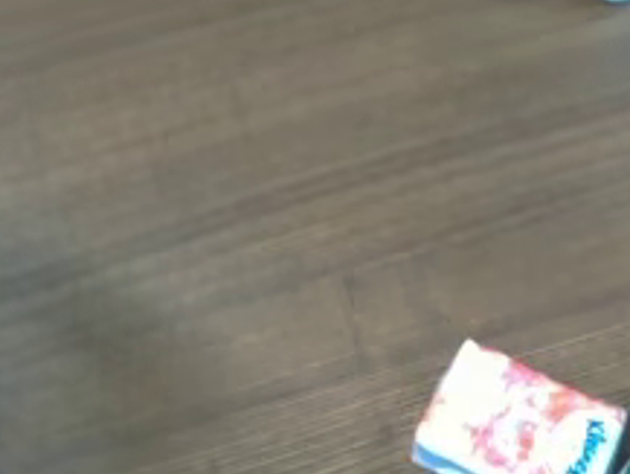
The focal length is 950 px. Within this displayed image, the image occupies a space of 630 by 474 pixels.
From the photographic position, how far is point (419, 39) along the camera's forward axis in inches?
20.78

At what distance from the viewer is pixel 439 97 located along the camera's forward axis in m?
0.505

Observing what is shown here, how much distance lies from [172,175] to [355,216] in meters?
0.097

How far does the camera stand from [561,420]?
37.7 centimetres

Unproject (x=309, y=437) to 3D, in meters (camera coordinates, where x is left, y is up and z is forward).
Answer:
(0.002, -0.086, 0.408)

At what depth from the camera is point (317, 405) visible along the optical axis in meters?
0.416

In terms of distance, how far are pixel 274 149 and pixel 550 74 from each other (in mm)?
157

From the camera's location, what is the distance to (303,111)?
1.658ft

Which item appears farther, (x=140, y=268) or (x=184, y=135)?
(x=184, y=135)

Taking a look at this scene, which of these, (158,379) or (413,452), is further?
(158,379)

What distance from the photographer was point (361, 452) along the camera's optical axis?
1.325ft

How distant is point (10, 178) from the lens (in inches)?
19.39

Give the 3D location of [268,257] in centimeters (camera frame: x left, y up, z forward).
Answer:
(2.2, -1.0, 45.8)

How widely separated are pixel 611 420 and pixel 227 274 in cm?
18.8

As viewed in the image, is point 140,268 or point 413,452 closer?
point 413,452

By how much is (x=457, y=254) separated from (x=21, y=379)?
20.9cm

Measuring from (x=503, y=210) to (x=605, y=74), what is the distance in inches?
4.30

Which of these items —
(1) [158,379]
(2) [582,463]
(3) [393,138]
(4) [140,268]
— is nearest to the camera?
(2) [582,463]

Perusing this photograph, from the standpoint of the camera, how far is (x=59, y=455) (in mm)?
412

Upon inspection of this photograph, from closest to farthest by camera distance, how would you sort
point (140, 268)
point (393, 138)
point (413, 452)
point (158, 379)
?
point (413, 452), point (158, 379), point (140, 268), point (393, 138)

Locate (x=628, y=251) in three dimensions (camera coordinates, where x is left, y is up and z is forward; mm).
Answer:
(-151, -7, 447)

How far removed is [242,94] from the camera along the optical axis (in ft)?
1.686

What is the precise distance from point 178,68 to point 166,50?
1.5 cm
